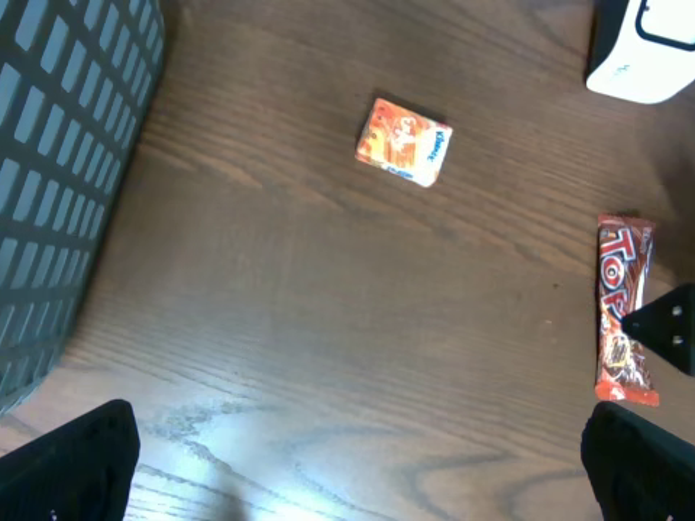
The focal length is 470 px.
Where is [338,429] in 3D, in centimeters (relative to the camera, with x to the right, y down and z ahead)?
(-0.8, 15.0, 42.0)

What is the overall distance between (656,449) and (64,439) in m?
0.095

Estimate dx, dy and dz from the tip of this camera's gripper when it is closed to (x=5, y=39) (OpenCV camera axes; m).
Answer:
(-0.141, -0.124, 0.098)

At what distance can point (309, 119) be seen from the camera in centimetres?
43.7

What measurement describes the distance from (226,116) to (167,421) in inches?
10.81

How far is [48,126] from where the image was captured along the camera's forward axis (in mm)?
243

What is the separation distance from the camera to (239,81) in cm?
43.4

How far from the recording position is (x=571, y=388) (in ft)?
1.457

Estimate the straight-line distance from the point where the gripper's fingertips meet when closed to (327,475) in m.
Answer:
0.357

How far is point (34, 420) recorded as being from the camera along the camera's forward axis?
395 millimetres

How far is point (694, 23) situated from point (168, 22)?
0.473m

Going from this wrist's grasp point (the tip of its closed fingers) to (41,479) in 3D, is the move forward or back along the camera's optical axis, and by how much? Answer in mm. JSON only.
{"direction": "back", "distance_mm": 24}

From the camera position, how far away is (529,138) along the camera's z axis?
1.506ft

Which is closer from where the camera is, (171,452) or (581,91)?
(171,452)

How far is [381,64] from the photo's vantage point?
0.449m

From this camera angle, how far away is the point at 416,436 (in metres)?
0.426

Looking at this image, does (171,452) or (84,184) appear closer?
(84,184)

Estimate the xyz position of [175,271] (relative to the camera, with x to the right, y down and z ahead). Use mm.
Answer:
(-150, 9, 415)

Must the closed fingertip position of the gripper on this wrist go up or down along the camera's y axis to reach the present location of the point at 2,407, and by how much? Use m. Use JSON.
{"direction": "down", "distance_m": 0.058}

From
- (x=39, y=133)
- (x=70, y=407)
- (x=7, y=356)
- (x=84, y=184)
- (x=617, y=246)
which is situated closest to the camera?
(x=39, y=133)

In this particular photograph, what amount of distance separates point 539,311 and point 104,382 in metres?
0.397

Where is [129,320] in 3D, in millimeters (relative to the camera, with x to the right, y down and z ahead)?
(-188, 52, 408)

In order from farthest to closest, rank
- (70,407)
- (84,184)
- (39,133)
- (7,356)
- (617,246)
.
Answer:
(617,246) > (70,407) > (84,184) > (7,356) > (39,133)

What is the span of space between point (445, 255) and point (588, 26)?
11.25 inches

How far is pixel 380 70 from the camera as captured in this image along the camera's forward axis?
0.449 m

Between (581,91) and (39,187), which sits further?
(581,91)

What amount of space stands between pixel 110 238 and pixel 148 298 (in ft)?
0.204
